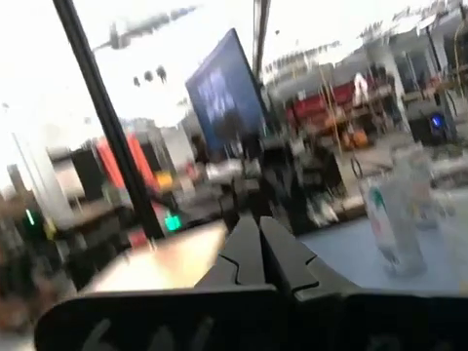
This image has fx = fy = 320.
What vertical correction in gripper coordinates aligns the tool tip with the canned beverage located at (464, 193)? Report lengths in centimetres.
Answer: Move the gripper 6.7 centimetres down.
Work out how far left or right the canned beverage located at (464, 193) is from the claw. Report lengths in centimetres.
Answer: It comes to 21.9 centimetres right.
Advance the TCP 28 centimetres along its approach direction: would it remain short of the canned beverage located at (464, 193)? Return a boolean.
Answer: False
